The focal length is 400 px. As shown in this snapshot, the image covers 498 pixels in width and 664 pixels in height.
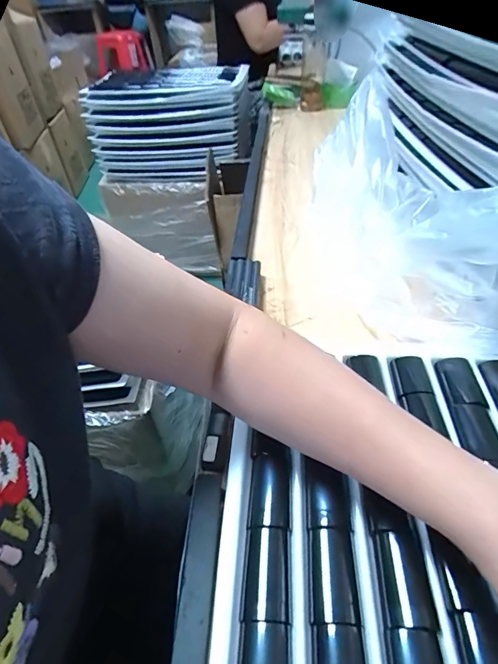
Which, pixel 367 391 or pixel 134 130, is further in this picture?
pixel 134 130

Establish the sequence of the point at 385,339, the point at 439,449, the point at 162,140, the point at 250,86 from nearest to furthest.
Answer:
the point at 439,449 → the point at 385,339 → the point at 162,140 → the point at 250,86

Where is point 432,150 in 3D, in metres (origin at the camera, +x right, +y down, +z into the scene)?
(0.235, -0.232, 0.512)

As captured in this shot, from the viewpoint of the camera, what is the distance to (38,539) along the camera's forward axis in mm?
234

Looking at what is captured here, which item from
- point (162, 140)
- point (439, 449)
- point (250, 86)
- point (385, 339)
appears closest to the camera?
point (439, 449)

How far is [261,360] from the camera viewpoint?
11.69 inches

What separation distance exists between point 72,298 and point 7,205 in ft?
0.18

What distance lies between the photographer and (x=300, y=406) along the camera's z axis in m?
0.29

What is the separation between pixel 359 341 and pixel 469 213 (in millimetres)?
186

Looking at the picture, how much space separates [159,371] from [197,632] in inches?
6.89

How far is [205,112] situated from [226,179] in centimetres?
33.2

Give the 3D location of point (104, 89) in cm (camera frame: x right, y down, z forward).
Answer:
(-44.7, -75.2, 124.4)

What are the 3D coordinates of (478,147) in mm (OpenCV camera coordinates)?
(223, -179, 387)

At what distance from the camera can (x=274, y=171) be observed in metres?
0.80

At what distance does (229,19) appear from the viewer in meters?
1.45

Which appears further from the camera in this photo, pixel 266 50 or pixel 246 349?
pixel 266 50

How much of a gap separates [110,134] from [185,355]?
1.30 metres

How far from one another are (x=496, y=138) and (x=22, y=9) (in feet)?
8.07

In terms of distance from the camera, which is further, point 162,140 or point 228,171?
point 162,140

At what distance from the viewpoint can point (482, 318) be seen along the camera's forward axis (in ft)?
1.29

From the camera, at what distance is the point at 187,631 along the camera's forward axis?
250 mm

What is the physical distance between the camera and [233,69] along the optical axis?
1387mm

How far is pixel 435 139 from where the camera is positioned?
1.627 feet
